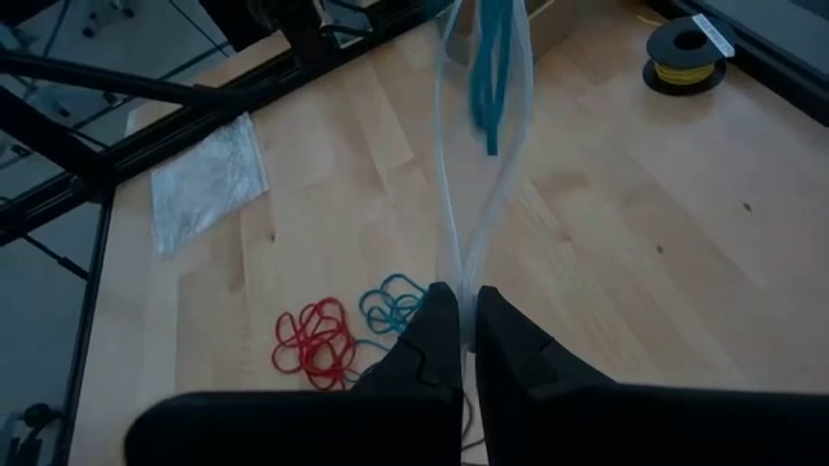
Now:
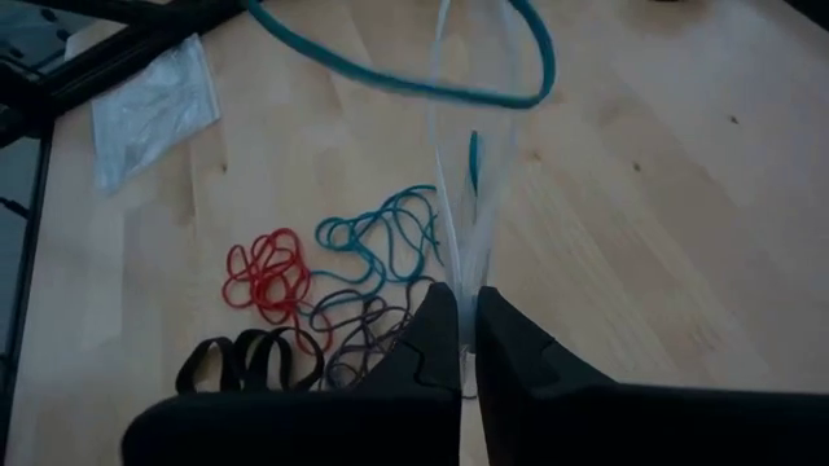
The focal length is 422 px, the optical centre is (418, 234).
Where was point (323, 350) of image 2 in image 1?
hidden
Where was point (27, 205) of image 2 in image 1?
[87, 268]
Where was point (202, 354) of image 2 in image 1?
hidden
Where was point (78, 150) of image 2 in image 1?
[136, 216]
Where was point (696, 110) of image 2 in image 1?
[711, 197]
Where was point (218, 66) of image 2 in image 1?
[267, 142]
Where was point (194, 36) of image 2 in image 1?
[245, 115]
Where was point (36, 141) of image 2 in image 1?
[98, 206]
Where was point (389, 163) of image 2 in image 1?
[427, 238]
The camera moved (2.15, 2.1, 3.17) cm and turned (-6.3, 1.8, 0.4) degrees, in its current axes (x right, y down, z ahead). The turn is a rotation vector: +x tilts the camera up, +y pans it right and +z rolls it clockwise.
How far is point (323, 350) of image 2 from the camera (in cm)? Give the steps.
In image 1: hidden, so can't triangulate
Depth by eye ≈ 30.1 cm
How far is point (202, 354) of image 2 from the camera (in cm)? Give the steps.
In image 1: hidden, so can't triangulate
Depth by eye ≈ 32.4 cm
